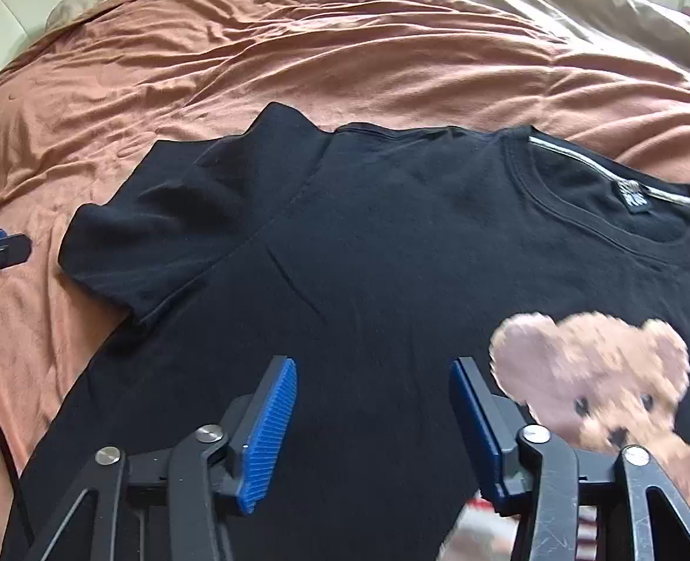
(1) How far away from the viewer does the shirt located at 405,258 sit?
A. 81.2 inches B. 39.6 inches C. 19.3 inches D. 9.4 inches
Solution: D.
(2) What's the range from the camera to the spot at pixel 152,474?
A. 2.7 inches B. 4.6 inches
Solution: A.
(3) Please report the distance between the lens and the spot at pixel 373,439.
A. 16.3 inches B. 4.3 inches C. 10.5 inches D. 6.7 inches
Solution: D.
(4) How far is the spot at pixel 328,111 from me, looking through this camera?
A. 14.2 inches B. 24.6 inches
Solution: A.
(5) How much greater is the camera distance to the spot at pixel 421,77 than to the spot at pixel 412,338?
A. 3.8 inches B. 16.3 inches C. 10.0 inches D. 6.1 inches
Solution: D.
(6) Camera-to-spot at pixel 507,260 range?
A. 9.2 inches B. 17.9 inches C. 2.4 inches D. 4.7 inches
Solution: A.
